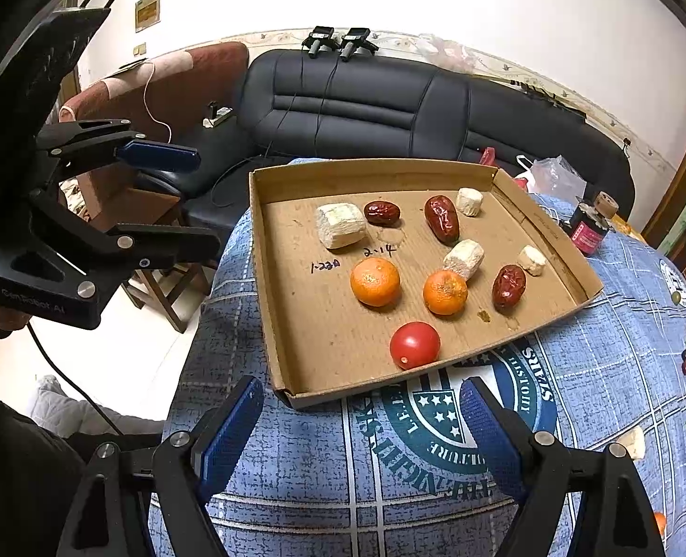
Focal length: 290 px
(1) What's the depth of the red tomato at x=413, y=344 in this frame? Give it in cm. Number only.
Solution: 16.0
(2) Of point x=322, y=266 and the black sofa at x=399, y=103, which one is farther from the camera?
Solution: black sofa at x=399, y=103
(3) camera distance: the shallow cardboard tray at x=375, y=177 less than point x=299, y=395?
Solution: No
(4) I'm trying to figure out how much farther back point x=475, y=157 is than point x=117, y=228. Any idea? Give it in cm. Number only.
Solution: 85.6
